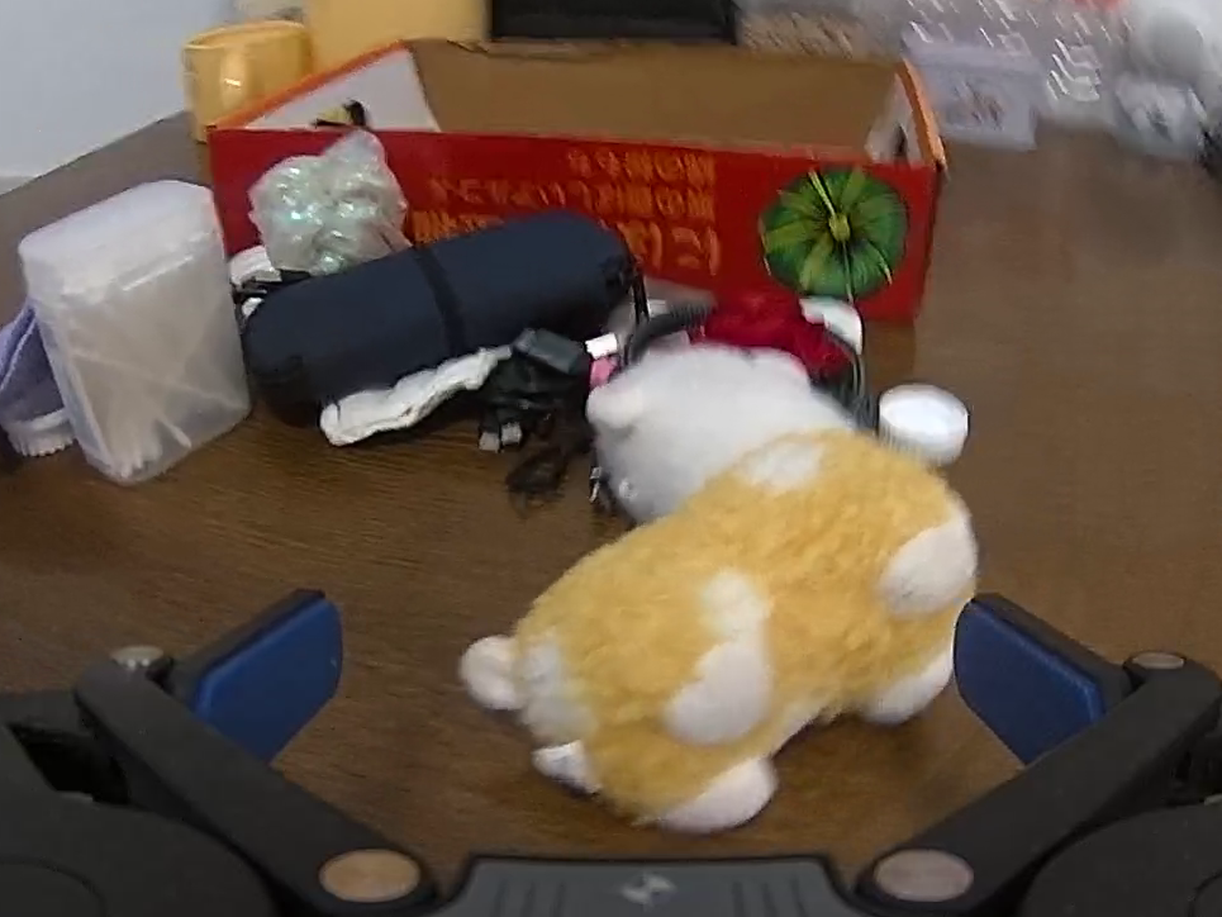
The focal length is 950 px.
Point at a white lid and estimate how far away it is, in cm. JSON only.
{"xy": [919, 421], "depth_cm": 30.5}
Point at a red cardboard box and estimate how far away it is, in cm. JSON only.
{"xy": [737, 169], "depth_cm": 36.1}
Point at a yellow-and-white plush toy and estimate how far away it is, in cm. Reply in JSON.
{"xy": [800, 592], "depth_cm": 18.2}
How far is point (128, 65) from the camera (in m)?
1.00
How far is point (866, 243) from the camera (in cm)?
36.7
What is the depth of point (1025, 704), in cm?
11.0
